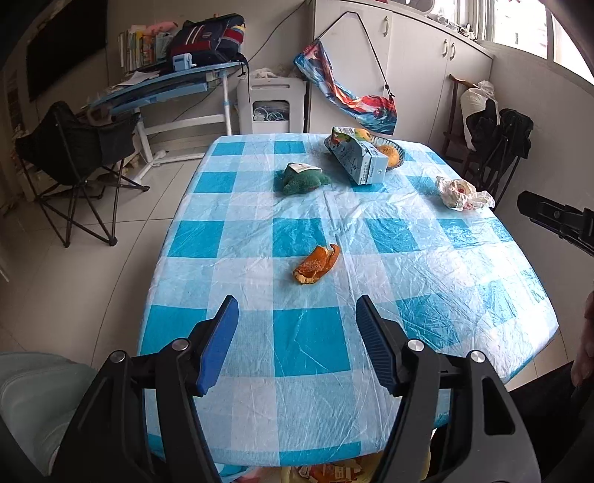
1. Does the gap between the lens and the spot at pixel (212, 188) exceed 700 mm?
No.
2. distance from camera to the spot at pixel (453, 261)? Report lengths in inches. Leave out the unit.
8.6
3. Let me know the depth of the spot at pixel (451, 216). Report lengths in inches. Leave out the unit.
10.9
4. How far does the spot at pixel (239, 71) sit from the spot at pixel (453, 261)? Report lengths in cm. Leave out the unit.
125.3
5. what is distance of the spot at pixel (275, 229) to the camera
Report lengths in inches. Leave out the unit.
9.6
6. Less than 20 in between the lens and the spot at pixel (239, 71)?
No.
